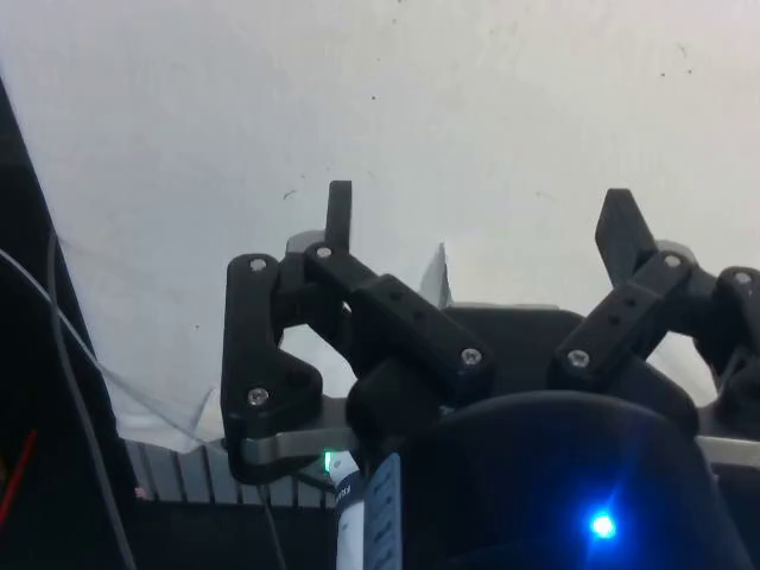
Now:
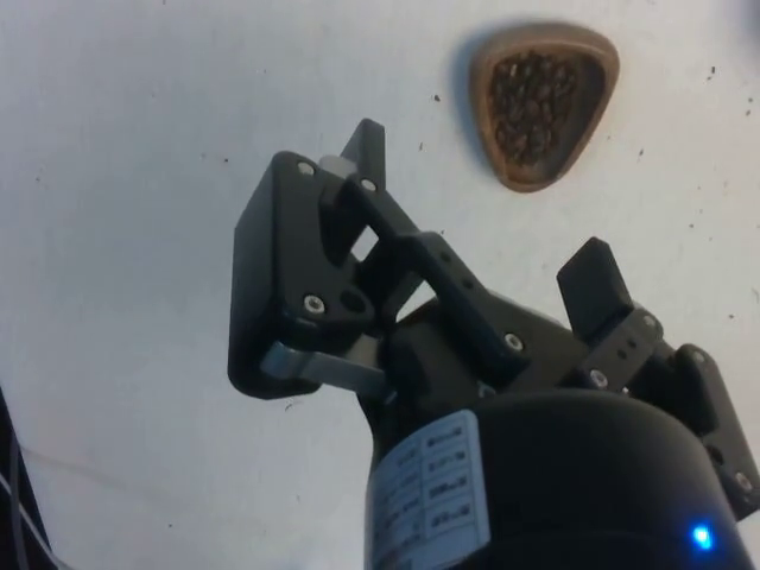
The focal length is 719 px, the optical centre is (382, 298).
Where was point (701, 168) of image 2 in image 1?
out of view
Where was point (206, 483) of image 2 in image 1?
[222, 281]
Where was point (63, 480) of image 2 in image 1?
[100, 283]
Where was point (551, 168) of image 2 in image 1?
out of view
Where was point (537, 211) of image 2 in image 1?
out of view
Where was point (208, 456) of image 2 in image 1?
[221, 252]
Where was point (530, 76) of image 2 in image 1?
out of view
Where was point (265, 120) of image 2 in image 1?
out of view
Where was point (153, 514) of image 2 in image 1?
[180, 316]
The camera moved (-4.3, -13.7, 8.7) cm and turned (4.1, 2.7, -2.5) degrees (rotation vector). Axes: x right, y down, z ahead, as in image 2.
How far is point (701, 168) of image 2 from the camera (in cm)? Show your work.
In image 1: out of view, so can't triangulate
Depth by eye ≈ 42.7 cm
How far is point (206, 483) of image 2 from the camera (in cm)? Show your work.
In image 1: (222, 281)
Lens distortion: small
Corrected for the turn = (222, 281) rotated by (-4.1, -2.7, 2.5) degrees = (186, 325)
Parallax in y = 325 - 483 = -158 px
Pixels from centre = 325 - 298 = 27 px
Depth = (focal length · move down - pixels from centre · move ahead) / parallax = (719 · (-13.7) - 27 · 8.7) / (-158) = (-9850.3 - 234.9) / (-158) = -10085.2 / (-158) = 63.8 cm
